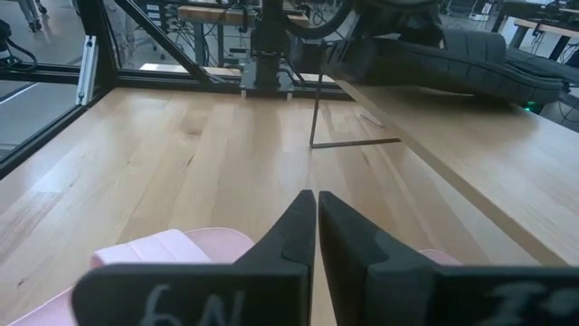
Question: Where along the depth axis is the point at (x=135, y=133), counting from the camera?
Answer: 52.1 centimetres from the camera.

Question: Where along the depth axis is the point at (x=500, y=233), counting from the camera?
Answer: 38.6 centimetres from the camera.

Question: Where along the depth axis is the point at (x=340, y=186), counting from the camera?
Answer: 44.3 centimetres from the camera.

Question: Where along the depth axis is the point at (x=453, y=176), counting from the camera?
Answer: 23.1 centimetres from the camera.

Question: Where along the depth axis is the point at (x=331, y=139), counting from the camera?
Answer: 56.2 centimetres from the camera.

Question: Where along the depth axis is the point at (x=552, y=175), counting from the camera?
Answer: 23.7 centimetres from the camera.

